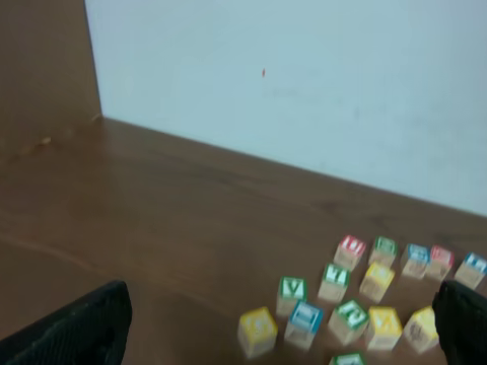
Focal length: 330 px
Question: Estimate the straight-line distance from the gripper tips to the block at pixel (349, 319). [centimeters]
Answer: 29.1 cm

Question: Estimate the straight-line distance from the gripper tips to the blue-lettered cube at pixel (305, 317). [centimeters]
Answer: 27.4 cm

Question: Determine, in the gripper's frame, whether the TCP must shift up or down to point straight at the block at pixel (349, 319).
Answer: down

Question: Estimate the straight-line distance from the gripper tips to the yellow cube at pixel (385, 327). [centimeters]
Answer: 30.4 cm

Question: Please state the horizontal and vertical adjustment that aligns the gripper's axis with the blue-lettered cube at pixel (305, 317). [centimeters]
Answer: 2.7 cm to the right / 20.7 cm down

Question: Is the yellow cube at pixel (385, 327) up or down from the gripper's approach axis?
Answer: down

